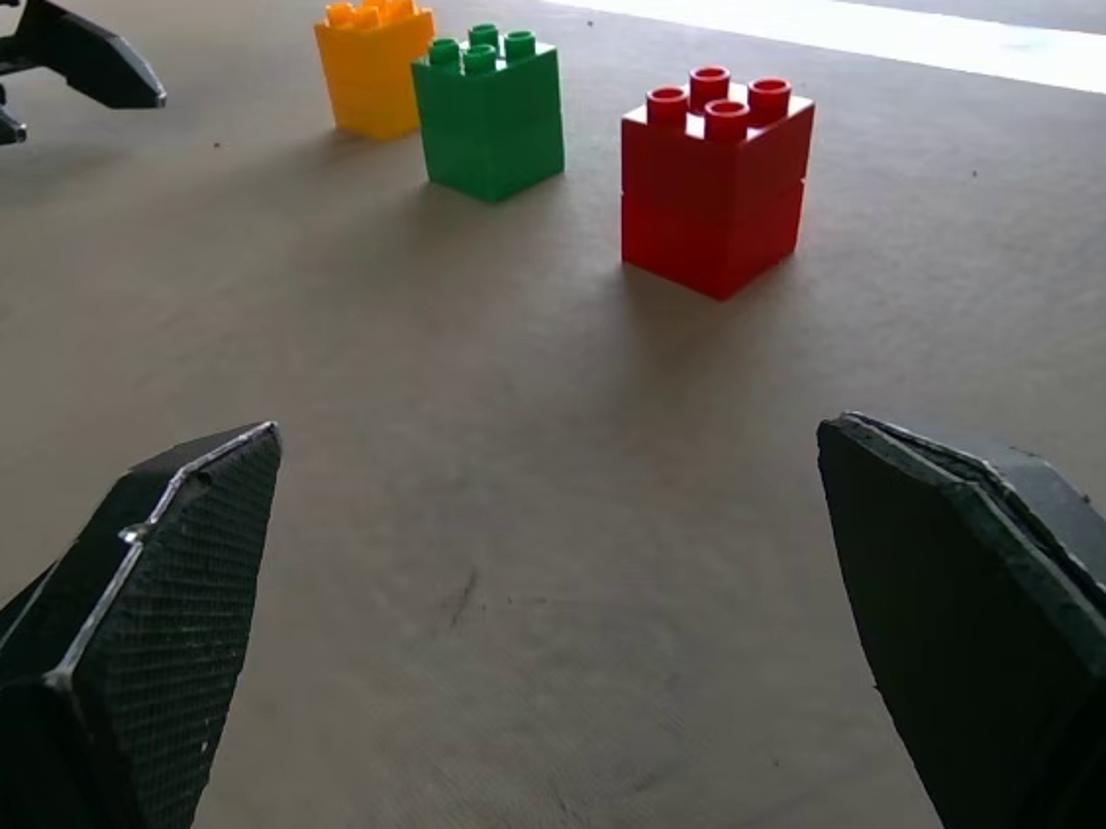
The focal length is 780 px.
[INFO] the red cube at [712, 183] grip opening: 43 mm.
